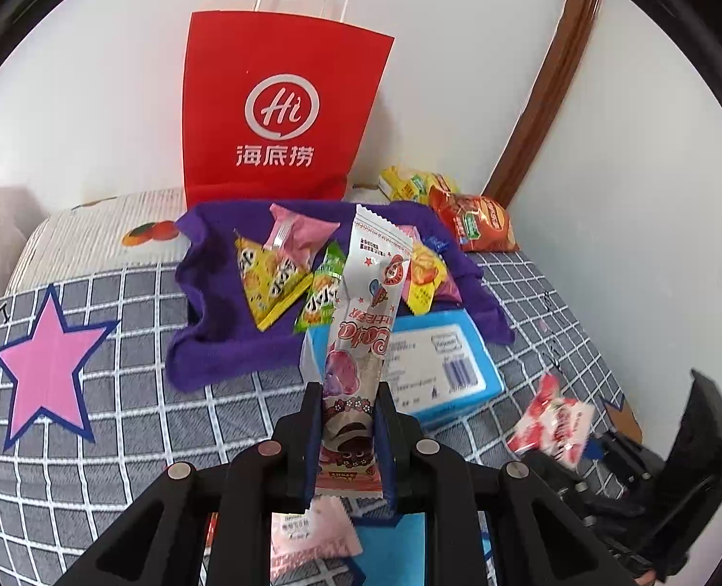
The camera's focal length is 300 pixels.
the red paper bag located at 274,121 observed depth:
29.0 cm
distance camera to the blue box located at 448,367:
22.3 cm
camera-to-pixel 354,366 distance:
10.6 cm
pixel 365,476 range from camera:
10.7 cm
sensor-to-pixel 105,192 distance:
31.9 cm
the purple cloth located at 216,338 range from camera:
21.2 cm
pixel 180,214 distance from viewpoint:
34.6 cm
